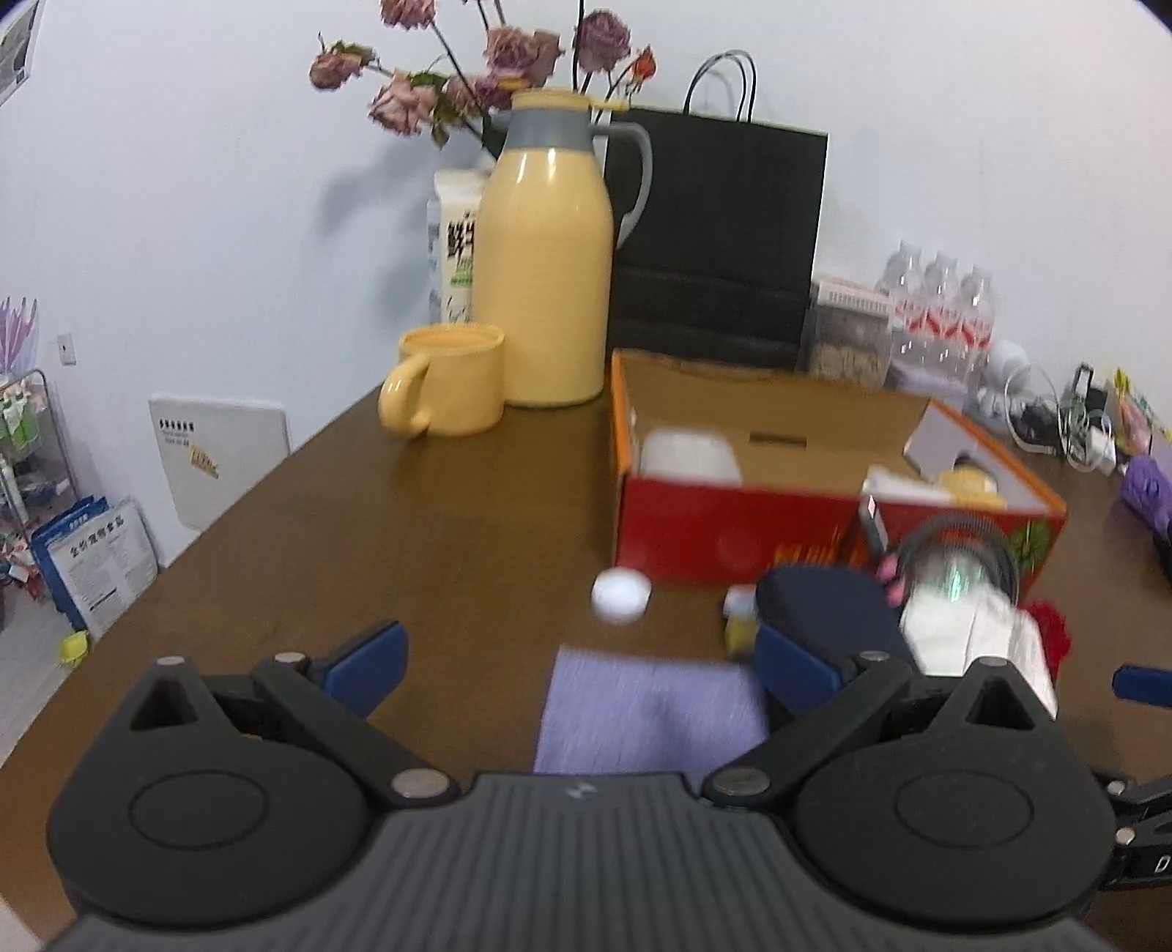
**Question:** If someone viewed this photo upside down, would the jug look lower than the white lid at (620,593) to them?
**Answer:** Yes.

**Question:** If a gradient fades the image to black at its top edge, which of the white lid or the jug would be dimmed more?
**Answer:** The jug.

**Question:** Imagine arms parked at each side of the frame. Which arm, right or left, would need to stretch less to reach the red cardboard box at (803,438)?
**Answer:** Right.

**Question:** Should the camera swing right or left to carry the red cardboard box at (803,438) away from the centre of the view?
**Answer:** Left.

